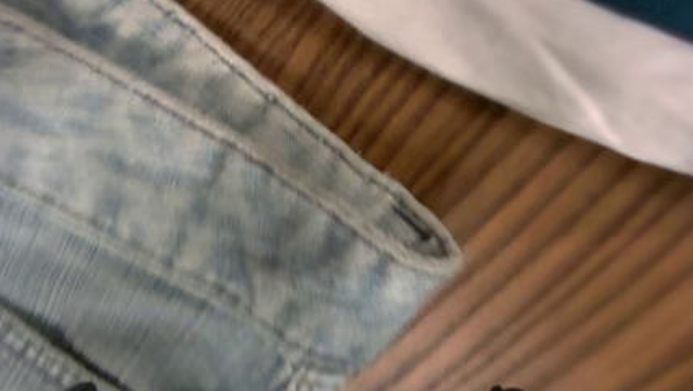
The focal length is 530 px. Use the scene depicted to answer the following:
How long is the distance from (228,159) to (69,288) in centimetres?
6.0

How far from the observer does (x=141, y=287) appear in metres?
0.130

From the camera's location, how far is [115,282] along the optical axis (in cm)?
13.0

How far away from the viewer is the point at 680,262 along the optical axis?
13.2 cm

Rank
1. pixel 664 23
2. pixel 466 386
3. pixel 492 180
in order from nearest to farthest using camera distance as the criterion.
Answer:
pixel 664 23 < pixel 492 180 < pixel 466 386

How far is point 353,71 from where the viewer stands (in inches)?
4.54

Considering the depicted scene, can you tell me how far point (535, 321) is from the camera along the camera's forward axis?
13.9 centimetres

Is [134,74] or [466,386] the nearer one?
[134,74]

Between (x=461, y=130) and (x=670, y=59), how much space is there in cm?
4.0

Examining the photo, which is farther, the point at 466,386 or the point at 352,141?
the point at 466,386

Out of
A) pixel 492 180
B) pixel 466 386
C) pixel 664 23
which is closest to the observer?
pixel 664 23

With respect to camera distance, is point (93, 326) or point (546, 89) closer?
point (546, 89)

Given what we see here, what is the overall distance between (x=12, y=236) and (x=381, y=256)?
9.1 centimetres

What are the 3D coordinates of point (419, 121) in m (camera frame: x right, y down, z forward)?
(0.016, -0.016, 0.119)

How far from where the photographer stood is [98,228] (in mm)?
122

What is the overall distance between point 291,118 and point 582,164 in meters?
0.066

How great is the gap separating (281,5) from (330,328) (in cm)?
7.2

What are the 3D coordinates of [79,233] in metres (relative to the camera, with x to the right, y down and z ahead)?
(-0.065, 0.009, 0.123)

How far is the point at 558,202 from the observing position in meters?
0.126

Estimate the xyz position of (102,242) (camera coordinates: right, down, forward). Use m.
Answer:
(-0.059, 0.011, 0.124)

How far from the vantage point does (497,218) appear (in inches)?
5.04

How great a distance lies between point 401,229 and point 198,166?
0.046m

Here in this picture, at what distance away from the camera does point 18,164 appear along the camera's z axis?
113mm
